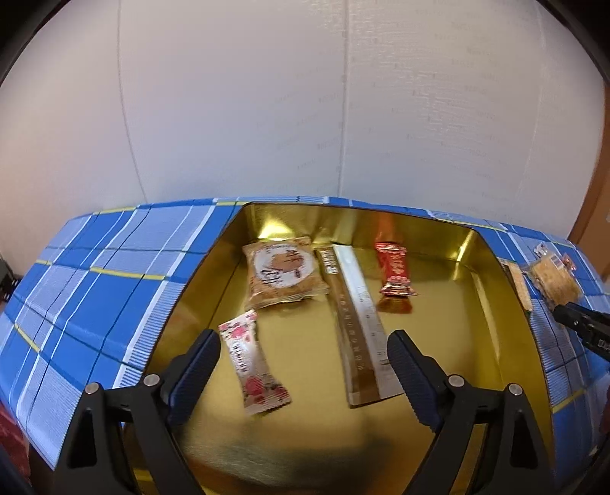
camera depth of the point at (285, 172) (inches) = 14
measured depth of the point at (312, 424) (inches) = 5
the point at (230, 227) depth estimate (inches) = 9
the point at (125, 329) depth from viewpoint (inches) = 7
